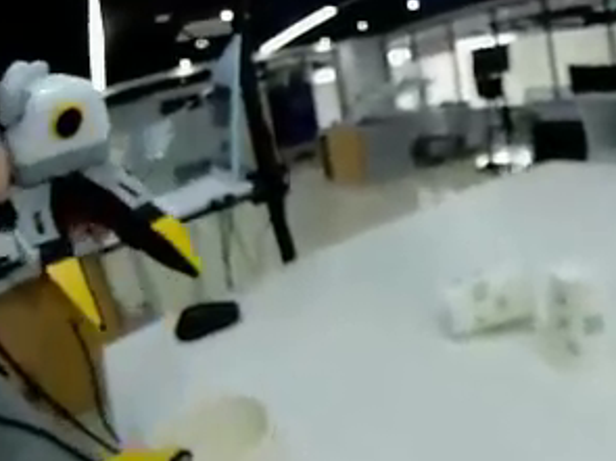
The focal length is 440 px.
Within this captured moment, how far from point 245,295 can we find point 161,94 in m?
5.59

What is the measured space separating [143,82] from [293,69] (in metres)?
2.12

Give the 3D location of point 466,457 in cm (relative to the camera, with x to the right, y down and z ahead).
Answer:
(10.2, 15.7, 26.1)

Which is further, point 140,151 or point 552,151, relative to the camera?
point 140,151

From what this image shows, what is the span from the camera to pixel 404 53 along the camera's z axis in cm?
522.1

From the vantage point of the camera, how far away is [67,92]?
0.26m

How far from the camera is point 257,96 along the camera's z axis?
83.9 cm

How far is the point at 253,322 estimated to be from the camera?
57.7 centimetres

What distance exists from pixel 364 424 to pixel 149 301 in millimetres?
1960

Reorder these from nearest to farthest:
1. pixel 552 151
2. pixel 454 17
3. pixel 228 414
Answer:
pixel 228 414, pixel 552 151, pixel 454 17

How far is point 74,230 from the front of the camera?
30.5cm

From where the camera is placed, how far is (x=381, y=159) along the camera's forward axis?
517.0cm

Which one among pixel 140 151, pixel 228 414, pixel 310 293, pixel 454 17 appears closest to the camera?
pixel 228 414

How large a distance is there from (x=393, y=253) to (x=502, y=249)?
176 millimetres

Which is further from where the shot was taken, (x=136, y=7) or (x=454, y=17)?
(x=454, y=17)

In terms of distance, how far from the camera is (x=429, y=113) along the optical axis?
16.319 feet

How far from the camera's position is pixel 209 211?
2.248 ft

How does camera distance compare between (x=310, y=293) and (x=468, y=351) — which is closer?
(x=468, y=351)

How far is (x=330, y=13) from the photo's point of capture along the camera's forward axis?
5.24 metres

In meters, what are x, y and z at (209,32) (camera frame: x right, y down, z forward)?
(-1.414, -2.552, 5.326)

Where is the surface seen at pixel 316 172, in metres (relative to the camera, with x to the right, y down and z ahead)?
(0.092, -0.731, 5.569)

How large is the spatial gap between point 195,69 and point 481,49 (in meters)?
3.67

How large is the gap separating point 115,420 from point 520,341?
43.2 cm
